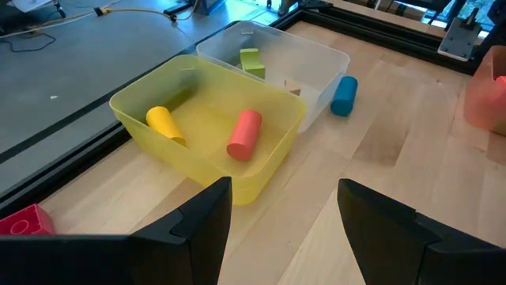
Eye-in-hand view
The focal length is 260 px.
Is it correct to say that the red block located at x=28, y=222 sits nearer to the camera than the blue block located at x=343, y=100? Yes.
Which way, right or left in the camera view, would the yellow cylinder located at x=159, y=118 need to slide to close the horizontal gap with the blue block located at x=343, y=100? Right.
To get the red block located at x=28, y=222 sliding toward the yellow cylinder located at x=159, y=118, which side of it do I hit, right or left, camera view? Left.
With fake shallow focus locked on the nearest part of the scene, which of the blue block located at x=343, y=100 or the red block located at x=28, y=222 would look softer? The blue block.
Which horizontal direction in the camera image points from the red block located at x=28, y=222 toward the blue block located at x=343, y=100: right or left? Right.
